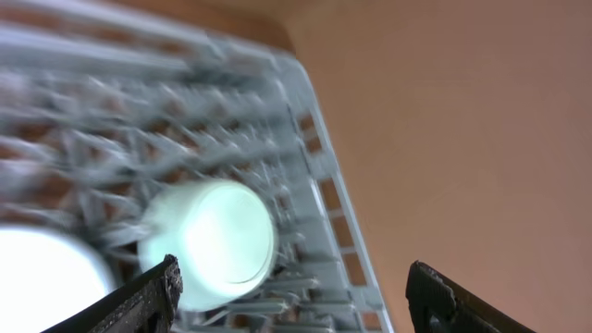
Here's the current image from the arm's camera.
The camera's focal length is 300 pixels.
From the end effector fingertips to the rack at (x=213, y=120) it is 311 mm.
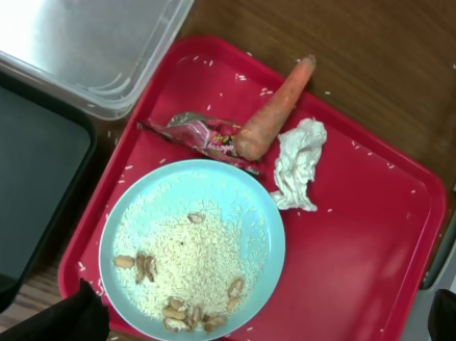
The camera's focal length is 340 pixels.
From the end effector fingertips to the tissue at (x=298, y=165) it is 274 mm.
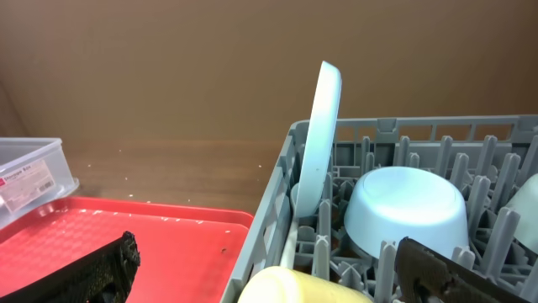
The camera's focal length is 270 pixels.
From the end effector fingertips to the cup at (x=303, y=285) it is 82 mm.
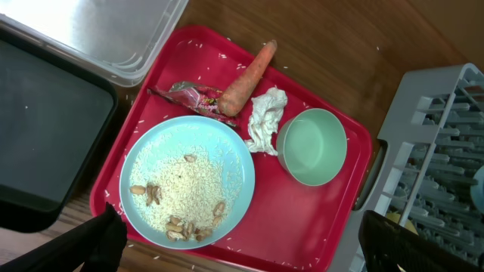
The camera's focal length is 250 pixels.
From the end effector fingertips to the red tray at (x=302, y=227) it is 370 mm.
